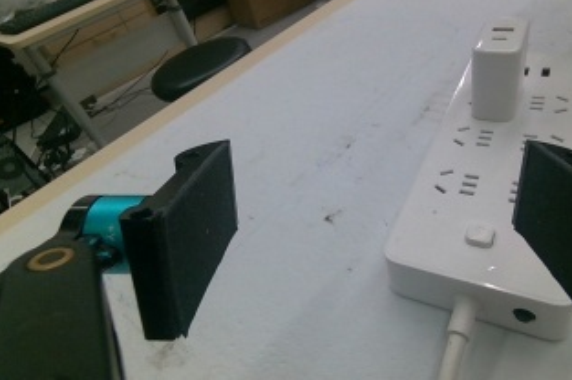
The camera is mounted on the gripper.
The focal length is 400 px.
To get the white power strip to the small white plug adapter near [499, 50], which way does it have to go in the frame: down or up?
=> up
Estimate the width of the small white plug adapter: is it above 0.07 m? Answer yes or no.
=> No.
